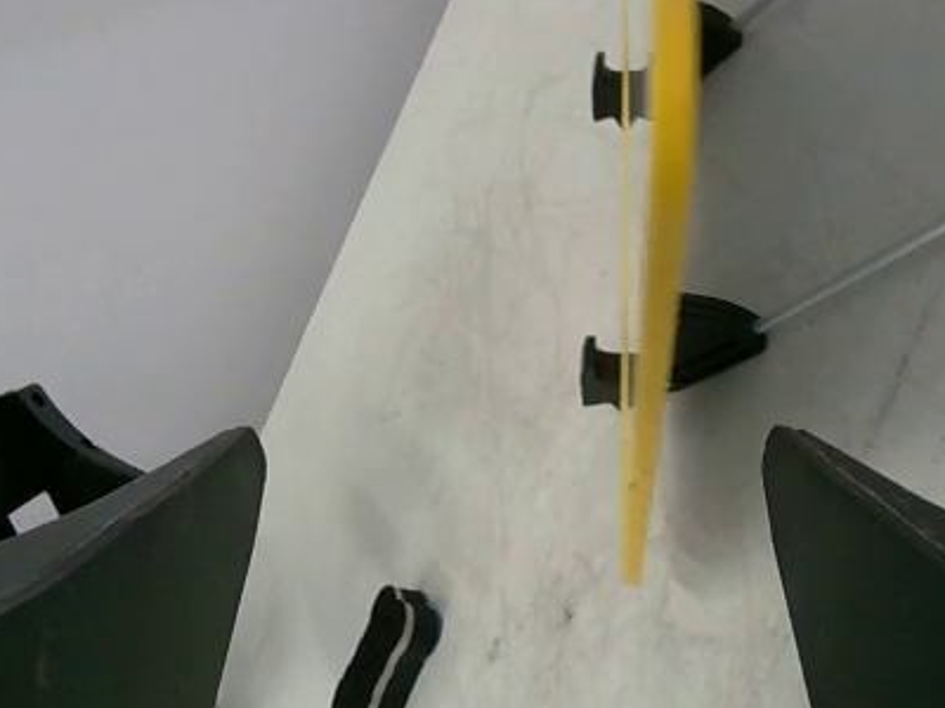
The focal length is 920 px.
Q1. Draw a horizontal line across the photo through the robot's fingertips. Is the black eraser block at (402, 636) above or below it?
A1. below

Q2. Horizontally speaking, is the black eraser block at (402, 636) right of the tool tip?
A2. no

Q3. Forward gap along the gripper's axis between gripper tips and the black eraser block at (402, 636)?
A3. 0.080 meters

